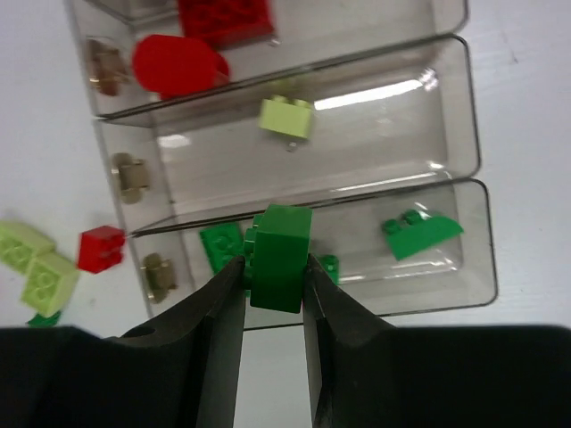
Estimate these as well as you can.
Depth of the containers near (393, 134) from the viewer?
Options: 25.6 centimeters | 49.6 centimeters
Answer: 25.6 centimeters
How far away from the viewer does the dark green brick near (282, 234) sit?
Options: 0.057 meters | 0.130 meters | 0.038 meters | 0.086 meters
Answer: 0.130 meters
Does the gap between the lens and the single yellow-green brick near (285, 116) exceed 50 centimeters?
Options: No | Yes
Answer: No
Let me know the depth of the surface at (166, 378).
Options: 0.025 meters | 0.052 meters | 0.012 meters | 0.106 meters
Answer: 0.052 meters
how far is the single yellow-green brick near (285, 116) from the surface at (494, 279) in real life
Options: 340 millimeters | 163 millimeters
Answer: 163 millimeters
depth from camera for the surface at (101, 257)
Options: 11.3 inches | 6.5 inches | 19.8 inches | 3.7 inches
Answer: 11.3 inches
